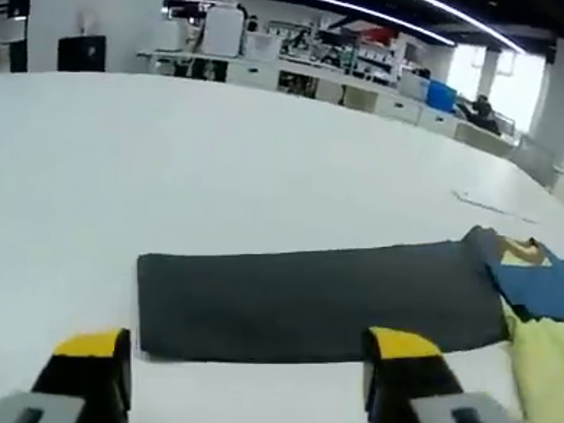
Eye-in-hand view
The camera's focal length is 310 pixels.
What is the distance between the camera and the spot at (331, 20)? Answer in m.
around 5.461 metres

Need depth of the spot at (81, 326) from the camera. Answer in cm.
around 14.8 centimetres

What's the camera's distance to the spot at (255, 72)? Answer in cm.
around 206.8 centimetres

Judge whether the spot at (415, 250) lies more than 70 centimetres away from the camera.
no

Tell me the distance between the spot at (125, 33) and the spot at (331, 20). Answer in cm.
around 493.3 centimetres

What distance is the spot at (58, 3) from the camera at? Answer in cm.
around 153.3 centimetres

